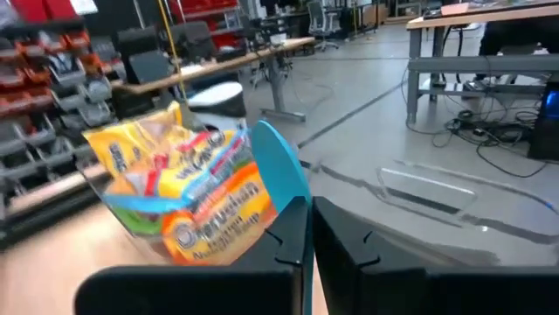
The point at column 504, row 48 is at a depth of 7.0 feet.
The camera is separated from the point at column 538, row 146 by 5.6 feet.
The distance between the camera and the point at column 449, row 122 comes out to 7.8 feet.
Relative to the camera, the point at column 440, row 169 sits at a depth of 6.0 feet.
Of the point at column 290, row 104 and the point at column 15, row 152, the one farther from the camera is the point at column 290, row 104.
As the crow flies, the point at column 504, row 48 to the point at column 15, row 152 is 11.0 feet.
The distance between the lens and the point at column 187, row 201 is 0.8 feet.
